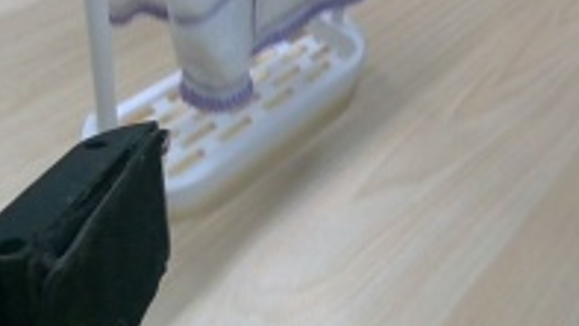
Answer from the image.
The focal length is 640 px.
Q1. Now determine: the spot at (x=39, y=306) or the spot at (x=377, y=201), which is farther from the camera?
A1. spot at (x=377, y=201)

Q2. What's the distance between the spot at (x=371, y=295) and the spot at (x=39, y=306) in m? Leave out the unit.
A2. 0.229

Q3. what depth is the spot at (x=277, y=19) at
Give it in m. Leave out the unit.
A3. 0.261

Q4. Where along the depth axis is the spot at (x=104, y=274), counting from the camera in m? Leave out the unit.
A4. 0.081

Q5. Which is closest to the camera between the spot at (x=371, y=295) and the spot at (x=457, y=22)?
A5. spot at (x=371, y=295)

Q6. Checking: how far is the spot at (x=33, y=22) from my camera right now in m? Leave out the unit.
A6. 0.369

